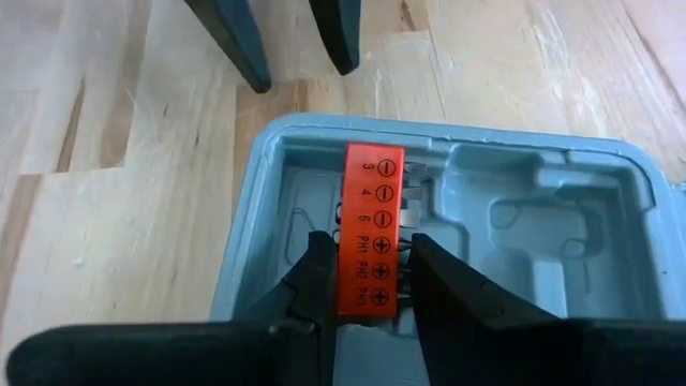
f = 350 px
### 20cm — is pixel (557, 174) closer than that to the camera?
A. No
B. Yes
B

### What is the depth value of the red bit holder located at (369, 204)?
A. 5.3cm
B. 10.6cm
B

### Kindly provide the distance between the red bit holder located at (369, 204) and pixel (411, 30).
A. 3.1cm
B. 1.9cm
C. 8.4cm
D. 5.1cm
C

